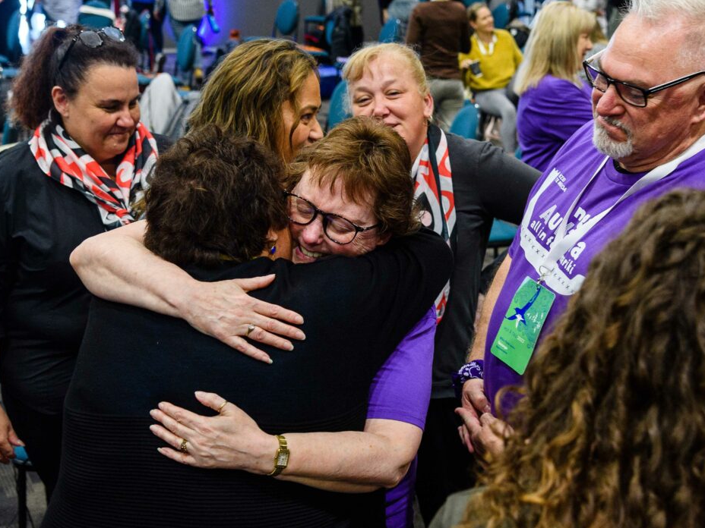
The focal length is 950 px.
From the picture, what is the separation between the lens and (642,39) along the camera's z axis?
179 centimetres

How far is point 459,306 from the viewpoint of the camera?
2224 millimetres

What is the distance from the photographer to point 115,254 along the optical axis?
1.52 metres

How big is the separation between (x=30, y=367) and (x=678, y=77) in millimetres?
1538

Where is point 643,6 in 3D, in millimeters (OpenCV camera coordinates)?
(568, -503, 1848)

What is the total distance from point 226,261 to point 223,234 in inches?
1.9

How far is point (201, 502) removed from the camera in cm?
138

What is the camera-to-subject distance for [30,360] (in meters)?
2.21

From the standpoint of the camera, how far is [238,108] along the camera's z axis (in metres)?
2.02

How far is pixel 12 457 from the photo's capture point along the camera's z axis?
7.89ft

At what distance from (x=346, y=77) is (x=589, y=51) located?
2590 mm

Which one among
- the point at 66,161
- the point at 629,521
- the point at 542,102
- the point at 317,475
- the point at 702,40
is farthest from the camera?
the point at 542,102

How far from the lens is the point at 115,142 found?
2315 mm

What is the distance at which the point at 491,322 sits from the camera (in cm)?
201

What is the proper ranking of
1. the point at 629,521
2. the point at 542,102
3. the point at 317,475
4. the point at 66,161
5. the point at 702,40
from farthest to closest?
1. the point at 542,102
2. the point at 66,161
3. the point at 702,40
4. the point at 317,475
5. the point at 629,521

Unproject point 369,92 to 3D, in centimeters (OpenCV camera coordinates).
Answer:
(4, -42, 230)

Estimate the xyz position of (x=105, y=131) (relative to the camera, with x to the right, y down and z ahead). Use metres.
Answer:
(-0.58, -0.31, 2.28)

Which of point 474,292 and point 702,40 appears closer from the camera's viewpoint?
point 702,40

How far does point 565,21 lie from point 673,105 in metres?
2.48

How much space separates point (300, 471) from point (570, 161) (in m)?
0.99

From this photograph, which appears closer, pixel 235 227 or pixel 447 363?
pixel 235 227

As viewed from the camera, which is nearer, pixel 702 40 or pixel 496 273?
pixel 702 40

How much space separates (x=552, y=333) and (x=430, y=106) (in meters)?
1.46
